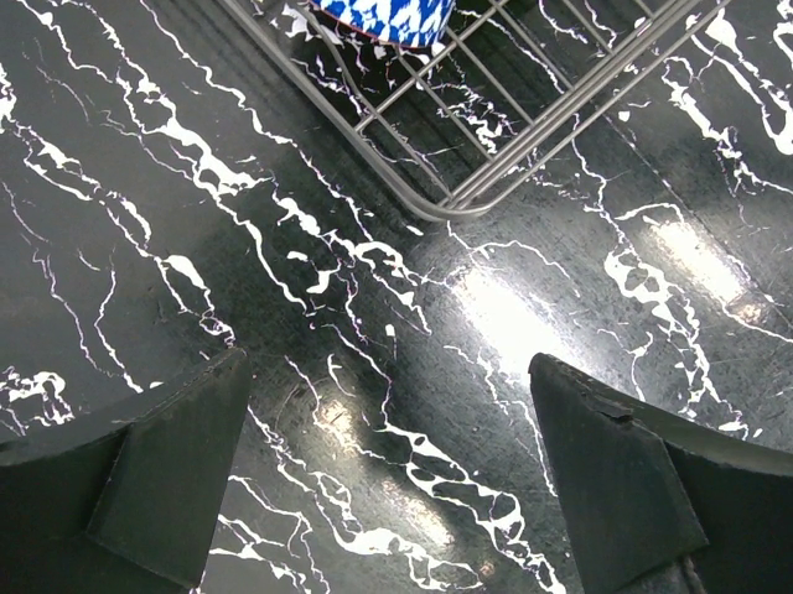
Report the distance the racked blue-patterned bowl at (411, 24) lies ahead of the fingertips along the gripper's heading.
Answer:
Approx. 13.3 centimetres
How far do I need to slide sideways to line up with the racked blue-patterned bowl?
Answer:
0.7 centimetres to the right
